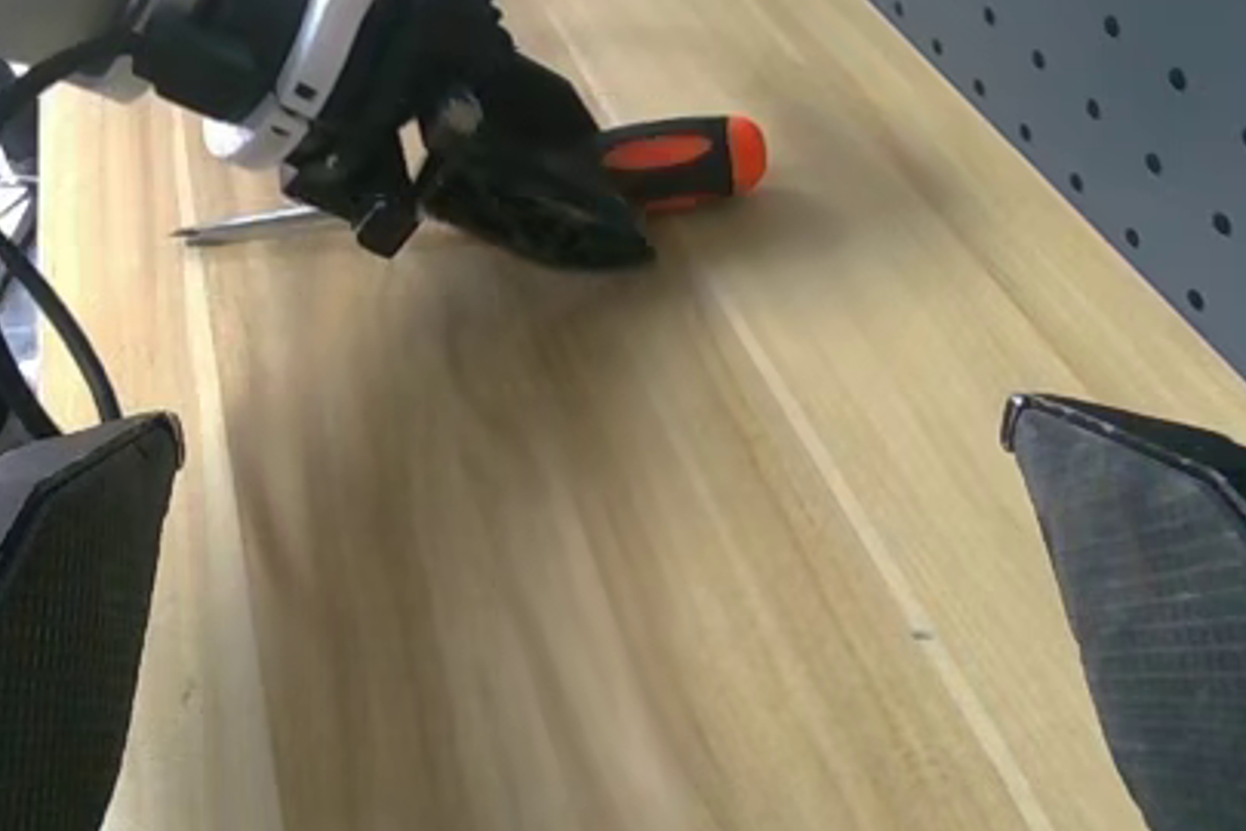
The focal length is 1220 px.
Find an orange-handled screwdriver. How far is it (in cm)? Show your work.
Pixel: (666, 161)
Edge pixels: (610, 172), (765, 153)
Span in the image = √((765 - 610)² + (172 - 153)²) = 156 px
Actual span ≈ 4.6 cm
Distance = focal length × actual span / span in the image = 1220 × 4.6 / 156 = 36.0 cm
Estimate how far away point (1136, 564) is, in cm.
8.5
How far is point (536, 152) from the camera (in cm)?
31.5
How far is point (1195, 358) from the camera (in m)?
0.29
